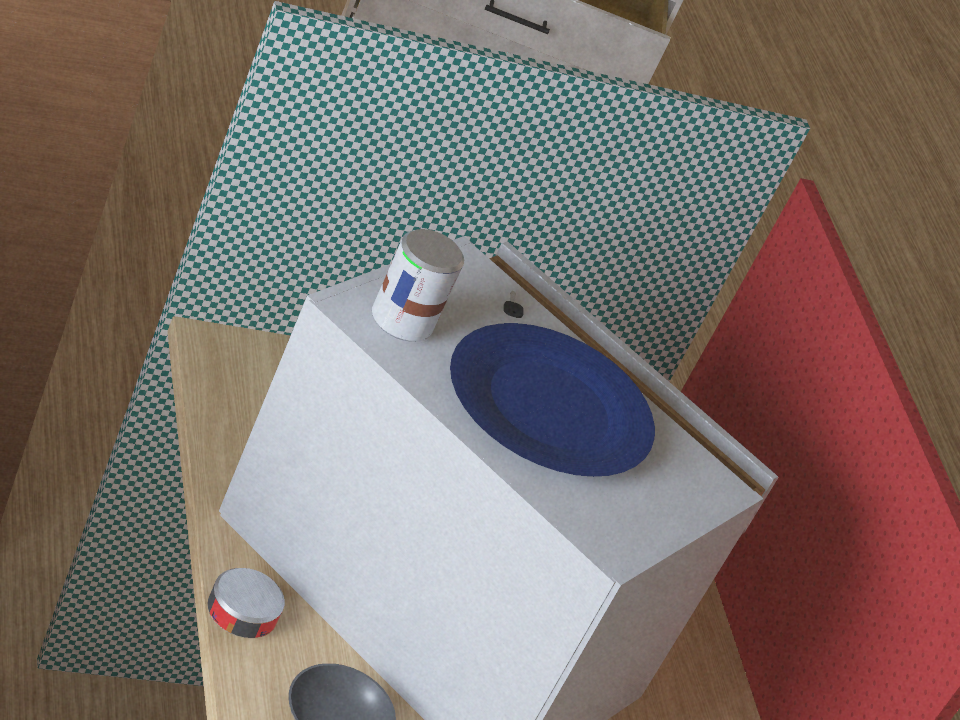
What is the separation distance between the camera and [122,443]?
3.096 metres

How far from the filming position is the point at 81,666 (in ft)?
11.135

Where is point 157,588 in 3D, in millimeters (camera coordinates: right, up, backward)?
(-479, -339, -3306)

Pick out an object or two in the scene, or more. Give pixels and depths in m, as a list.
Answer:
- key (513, 307): 2.623 m

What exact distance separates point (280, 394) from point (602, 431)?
1.236 ft

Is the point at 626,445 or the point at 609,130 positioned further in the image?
the point at 609,130

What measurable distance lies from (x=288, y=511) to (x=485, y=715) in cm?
34.1

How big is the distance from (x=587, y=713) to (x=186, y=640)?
98.9 cm

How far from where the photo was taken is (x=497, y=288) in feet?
8.684

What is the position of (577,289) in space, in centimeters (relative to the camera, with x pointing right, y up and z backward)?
(13.3, 9.7, -304.7)

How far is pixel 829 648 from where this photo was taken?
2.750m

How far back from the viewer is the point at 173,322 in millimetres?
2949

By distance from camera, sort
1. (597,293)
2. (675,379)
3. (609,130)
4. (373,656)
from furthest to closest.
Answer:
(675,379)
(597,293)
(609,130)
(373,656)

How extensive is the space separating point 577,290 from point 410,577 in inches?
26.11

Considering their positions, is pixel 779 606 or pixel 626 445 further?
pixel 779 606

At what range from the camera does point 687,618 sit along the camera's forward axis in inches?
103.96

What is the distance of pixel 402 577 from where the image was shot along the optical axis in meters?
2.530

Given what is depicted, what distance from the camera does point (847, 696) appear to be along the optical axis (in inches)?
106.08
